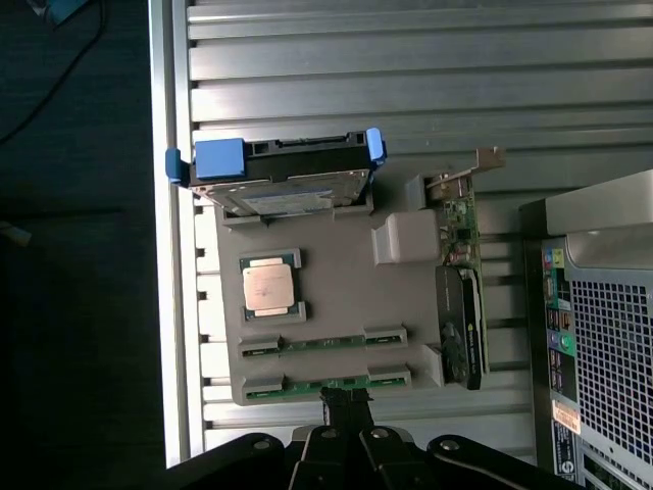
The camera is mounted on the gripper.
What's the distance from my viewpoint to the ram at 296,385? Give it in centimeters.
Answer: 35.6
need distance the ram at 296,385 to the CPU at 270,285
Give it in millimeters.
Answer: 92
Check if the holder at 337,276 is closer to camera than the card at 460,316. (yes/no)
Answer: no
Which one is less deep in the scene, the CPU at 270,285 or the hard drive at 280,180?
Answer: hard drive
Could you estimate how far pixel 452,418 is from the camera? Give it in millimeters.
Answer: 367
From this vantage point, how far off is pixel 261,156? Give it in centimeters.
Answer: 22.0
